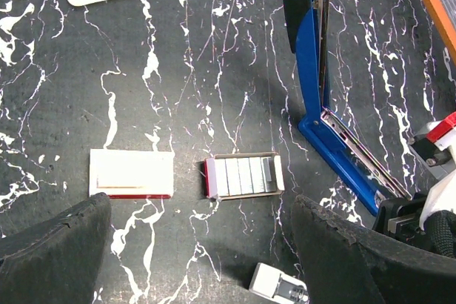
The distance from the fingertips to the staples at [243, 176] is 6 in.
